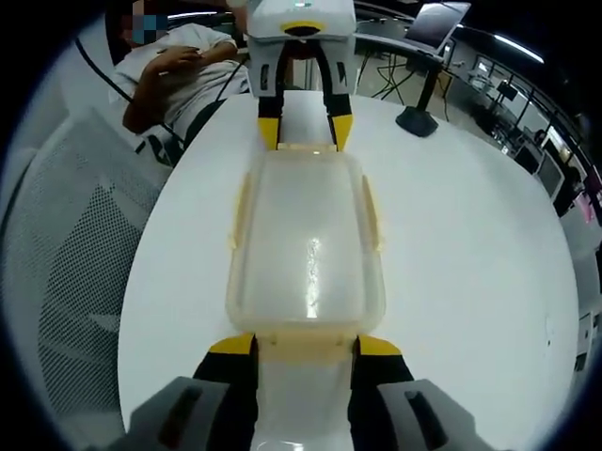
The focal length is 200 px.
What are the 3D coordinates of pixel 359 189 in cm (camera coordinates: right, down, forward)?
(5.5, -4.7, 17.9)

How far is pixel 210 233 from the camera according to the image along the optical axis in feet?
0.525

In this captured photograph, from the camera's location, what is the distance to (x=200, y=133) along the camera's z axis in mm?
237

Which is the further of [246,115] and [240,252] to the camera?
[246,115]

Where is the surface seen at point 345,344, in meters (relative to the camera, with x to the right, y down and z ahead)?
(0.026, 0.064, 0.106)

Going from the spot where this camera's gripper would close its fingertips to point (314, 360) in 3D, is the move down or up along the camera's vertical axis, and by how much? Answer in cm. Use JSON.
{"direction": "down", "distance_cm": 2.0}

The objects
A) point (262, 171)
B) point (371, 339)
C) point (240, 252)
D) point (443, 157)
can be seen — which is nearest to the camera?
point (371, 339)

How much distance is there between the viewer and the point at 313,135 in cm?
22.7

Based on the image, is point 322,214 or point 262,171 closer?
point 322,214

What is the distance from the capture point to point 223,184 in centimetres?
18.6

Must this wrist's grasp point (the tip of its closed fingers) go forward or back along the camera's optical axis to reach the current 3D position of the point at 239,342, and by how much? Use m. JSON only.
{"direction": "back", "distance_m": 0.037}

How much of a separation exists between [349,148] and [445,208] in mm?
134

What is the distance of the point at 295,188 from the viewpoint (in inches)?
6.62

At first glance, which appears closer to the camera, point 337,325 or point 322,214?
point 337,325

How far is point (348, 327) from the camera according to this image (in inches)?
4.70

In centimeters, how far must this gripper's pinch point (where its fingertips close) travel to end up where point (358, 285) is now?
3.9

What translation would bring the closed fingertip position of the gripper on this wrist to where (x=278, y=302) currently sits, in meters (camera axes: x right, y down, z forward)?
(-0.028, -0.011, 0.005)

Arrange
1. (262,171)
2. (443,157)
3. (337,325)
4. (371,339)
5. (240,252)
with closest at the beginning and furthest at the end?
(371,339)
(337,325)
(240,252)
(262,171)
(443,157)

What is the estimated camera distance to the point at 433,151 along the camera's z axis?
0.764ft

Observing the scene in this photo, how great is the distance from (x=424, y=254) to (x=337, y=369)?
122 millimetres

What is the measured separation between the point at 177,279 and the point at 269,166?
134 mm

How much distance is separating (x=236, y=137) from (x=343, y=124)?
0.462 feet

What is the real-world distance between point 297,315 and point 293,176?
0.120 meters

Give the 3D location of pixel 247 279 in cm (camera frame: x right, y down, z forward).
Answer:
(-4.0, 3.0, 14.0)

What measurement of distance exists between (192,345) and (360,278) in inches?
5.42

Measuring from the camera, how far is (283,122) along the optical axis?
0.244 meters

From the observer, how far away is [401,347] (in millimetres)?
119
